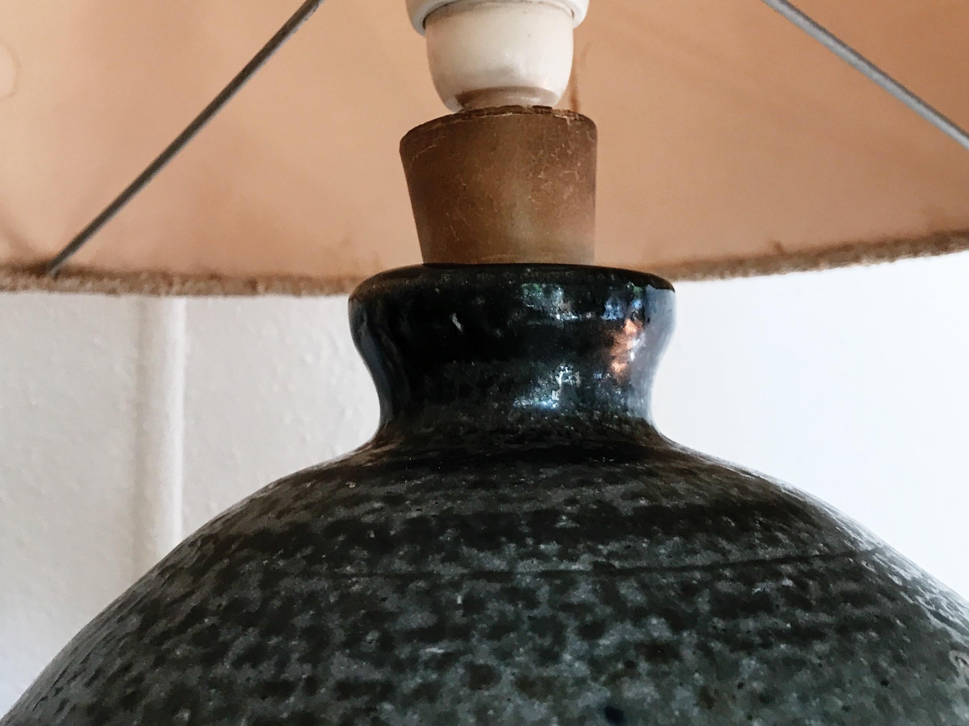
- the white bulb base at (500,53) breadth: 2.8 cm
- the glossy dark glaze neck tip-to-tip length: 5.6 cm
- deeper object, the glossy dark glaze neck vs the rusty metal wire at (229,91): The rusty metal wire
